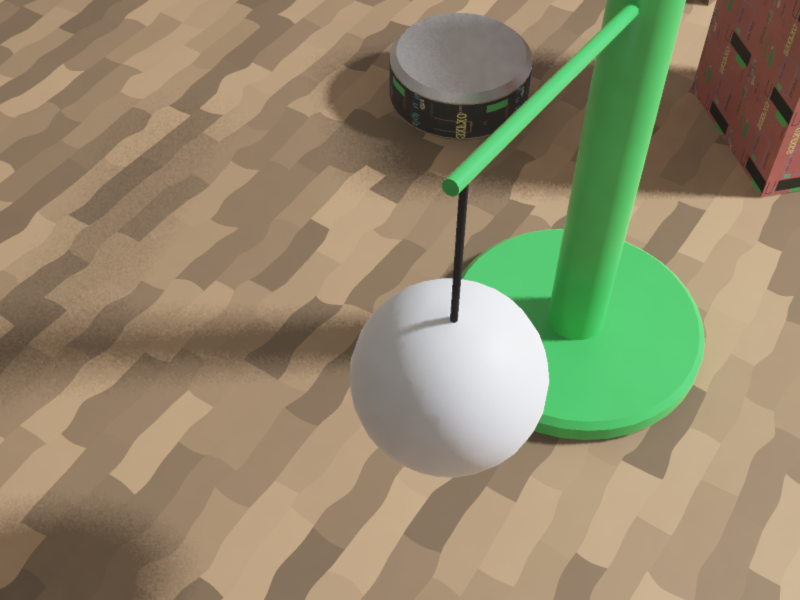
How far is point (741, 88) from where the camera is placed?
23.07 inches

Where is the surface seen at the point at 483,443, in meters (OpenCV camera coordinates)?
(0.026, 0.045, 0.324)

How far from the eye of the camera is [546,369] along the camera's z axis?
0.339 m

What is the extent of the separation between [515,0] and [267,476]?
0.394m

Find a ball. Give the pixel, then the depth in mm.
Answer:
(449, 378), 316 mm

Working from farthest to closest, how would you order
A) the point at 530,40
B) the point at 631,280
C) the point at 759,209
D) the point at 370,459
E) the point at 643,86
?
the point at 530,40
the point at 759,209
the point at 631,280
the point at 370,459
the point at 643,86

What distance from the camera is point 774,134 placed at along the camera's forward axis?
560 millimetres

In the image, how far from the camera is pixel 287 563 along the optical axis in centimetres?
44.4

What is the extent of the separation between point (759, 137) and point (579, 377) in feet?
0.629

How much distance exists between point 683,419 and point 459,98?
8.70 inches

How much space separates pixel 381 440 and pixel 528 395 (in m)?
0.050

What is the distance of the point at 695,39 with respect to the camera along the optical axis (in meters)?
0.679

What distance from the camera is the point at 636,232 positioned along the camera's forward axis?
1.866ft

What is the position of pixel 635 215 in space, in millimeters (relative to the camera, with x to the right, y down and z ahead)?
(131, -47, 577)

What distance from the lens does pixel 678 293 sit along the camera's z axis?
0.523 meters

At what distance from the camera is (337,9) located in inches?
27.47

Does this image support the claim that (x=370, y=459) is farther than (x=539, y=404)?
Yes

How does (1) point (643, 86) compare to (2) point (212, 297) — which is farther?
(2) point (212, 297)
